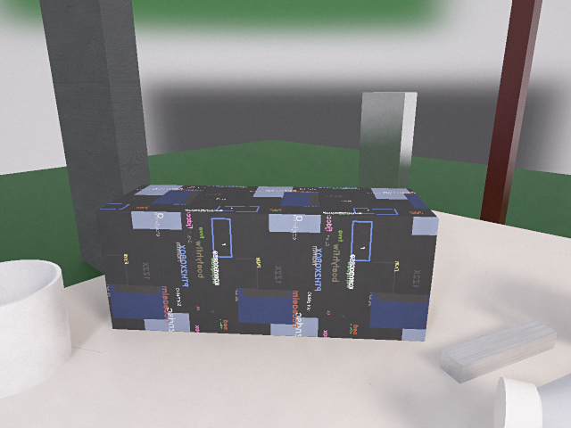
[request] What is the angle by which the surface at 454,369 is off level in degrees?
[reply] 90
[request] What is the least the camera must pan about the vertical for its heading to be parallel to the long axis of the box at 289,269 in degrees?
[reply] 86
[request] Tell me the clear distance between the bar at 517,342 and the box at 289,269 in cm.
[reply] 2.6
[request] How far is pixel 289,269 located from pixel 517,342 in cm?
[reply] 15.9
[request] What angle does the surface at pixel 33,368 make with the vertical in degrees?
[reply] 3
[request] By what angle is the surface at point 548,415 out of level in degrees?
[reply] 52
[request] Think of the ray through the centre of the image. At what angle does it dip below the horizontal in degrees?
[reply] 17
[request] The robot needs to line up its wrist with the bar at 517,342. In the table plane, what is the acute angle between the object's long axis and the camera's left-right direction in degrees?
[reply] 24
